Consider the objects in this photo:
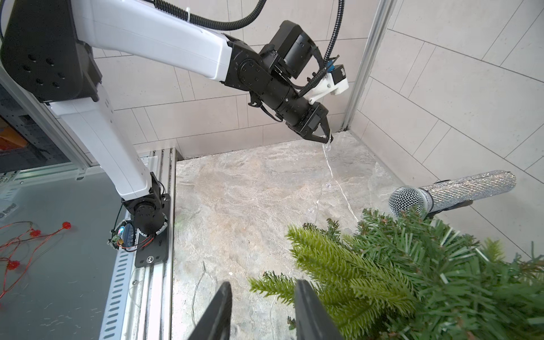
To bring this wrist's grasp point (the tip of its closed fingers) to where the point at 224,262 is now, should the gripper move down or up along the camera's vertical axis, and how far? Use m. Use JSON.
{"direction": "down", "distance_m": 0.137}

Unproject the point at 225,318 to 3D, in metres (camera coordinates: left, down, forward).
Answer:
(0.016, 0.052, 0.077)

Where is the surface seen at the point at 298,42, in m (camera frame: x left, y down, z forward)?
(-0.059, -0.222, 0.327)

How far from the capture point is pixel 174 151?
2.443ft

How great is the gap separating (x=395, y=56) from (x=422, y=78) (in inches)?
4.52

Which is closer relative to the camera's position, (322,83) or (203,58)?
(203,58)

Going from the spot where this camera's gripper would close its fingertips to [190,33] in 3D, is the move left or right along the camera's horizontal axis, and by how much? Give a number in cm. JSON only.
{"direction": "left", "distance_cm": 10.3}

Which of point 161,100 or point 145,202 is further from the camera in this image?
point 161,100

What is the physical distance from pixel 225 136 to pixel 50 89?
568 mm

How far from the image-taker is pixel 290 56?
338 millimetres

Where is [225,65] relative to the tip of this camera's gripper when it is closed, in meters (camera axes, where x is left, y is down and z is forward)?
(0.063, -0.224, 0.213)

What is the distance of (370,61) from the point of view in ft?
2.223

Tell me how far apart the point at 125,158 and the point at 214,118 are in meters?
0.416

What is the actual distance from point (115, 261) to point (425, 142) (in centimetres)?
89.1

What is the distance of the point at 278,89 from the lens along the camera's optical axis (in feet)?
1.238

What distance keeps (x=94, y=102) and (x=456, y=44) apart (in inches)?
29.26

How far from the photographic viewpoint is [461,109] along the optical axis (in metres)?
0.460

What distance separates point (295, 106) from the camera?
0.394 meters

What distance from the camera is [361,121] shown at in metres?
0.788

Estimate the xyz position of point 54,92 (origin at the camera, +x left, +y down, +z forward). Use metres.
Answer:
(0.255, -0.100, 0.231)

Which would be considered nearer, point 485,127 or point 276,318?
point 276,318

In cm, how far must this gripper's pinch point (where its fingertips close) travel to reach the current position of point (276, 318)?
36.7

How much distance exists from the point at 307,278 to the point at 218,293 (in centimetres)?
41.5

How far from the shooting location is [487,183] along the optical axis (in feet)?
0.993

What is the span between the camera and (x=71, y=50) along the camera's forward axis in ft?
0.704

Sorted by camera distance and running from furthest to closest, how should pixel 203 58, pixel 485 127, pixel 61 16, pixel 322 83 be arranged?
pixel 485 127, pixel 322 83, pixel 203 58, pixel 61 16

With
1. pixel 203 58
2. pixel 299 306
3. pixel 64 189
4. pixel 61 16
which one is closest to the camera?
pixel 299 306
